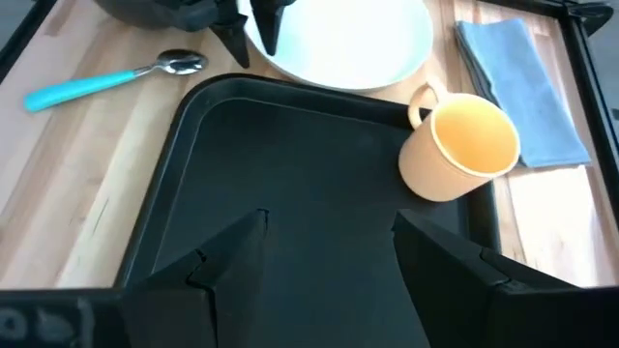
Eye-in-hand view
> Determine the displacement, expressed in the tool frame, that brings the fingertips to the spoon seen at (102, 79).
23.7 cm to the left, 3.1 cm up, 26.1 cm forward
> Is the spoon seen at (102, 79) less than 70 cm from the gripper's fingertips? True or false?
true
